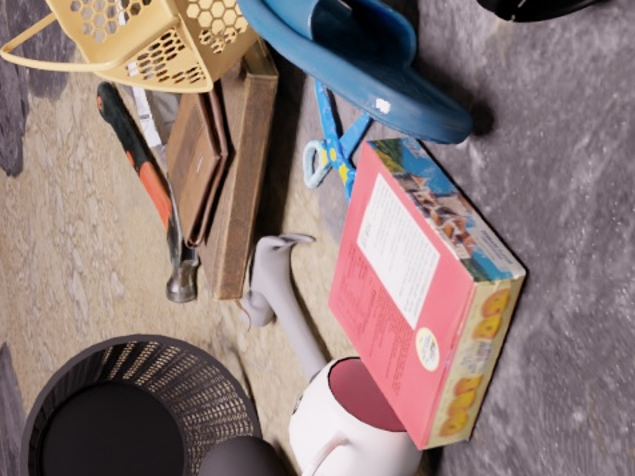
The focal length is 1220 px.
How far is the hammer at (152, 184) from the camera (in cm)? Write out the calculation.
Opposite edges: (111, 84), (191, 300)
Real size parallel to the image plane ≈ 25.3 cm
Apparent size = sqrt((191 - 111)^2 + (300 - 84)^2) = 230 px
Depth = focal length * real size / apparent size = 1220 * 25.3 / 230 = 134.2 cm
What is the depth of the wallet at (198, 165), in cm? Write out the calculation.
Opposite edges: (188, 93), (197, 246)
Real size parallel to the image plane ≈ 12.7 cm
Apparent size = sqrt((197 - 188)^2 + (246 - 93)^2) = 153 px
Depth = focal length * real size / apparent size = 1220 * 12.7 / 153 = 101.3 cm
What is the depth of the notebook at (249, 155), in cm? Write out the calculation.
Opposite edges: (257, 41), (215, 299)
Real size parallel to the image plane ≈ 21.6 cm
Apparent size = sqrt((257 - 215)^2 + (299 - 41)^2) = 261 px
Depth = focal length * real size / apparent size = 1220 * 21.6 / 261 = 101.0 cm
